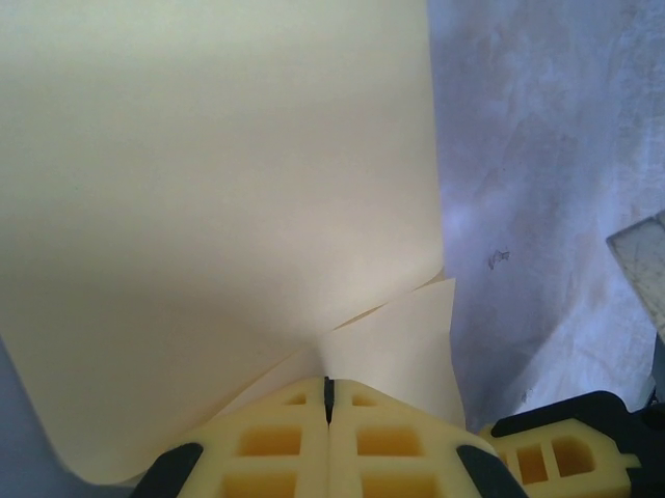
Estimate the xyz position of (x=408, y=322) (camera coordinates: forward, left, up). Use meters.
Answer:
(0.115, -0.023, -0.020)

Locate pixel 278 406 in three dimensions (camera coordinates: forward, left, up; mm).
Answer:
(77, 9, -29)

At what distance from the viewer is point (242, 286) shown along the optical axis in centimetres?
8.0

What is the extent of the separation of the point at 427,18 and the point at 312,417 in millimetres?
101

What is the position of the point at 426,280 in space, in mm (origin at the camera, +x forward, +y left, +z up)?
(118, -29, -8)

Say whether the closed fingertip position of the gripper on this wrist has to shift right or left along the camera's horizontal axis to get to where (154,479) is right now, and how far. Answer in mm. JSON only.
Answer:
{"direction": "left", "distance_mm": 24}

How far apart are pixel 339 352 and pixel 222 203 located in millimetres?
46

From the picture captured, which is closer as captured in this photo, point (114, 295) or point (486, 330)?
point (114, 295)

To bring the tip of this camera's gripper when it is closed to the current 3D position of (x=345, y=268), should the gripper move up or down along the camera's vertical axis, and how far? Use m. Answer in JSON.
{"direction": "up", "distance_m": 0.031}

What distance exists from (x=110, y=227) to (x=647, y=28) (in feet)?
0.947

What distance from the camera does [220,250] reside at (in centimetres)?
7.6

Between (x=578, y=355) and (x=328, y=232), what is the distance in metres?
0.186

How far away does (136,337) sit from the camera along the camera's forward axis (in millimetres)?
68

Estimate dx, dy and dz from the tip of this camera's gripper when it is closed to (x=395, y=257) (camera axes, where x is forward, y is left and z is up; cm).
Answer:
(1.5, -1.8, 3.3)

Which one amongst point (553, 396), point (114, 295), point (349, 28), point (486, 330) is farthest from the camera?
point (553, 396)

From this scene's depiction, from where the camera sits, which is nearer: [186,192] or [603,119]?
[186,192]

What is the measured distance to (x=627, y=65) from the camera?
20.7 centimetres

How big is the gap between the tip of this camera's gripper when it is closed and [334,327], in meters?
0.017

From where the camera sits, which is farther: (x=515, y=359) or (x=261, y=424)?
(x=515, y=359)

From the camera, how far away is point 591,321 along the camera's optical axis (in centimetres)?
21.8

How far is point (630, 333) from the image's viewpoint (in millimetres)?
273

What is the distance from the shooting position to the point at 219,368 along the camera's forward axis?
0.079 metres

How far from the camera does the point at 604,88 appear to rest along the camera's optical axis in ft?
0.629

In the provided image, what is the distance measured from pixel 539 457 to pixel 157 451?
0.110 m

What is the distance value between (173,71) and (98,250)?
32 mm

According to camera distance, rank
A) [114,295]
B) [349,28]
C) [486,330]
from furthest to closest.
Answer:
[486,330]
[349,28]
[114,295]

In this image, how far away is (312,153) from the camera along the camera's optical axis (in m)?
0.087
